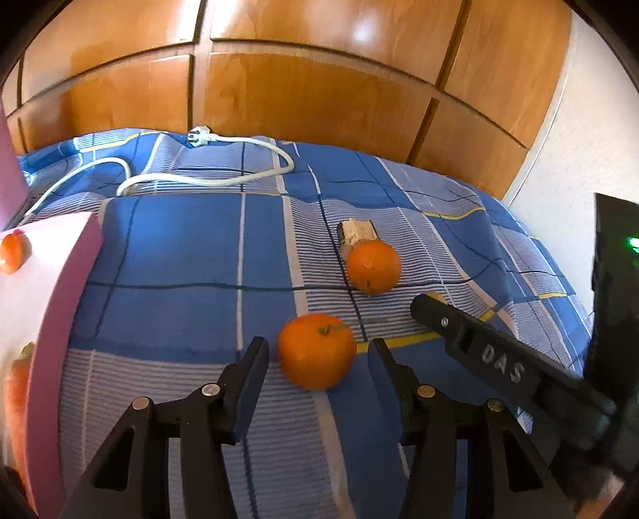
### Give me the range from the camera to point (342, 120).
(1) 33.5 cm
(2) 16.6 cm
1

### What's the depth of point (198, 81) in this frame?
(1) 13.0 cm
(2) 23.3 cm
2

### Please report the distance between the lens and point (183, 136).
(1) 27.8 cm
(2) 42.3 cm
1

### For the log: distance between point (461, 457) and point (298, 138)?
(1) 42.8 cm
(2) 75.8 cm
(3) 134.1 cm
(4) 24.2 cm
1

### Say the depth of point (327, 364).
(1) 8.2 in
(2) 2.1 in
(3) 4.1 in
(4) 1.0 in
3

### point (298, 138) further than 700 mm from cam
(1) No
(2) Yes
1

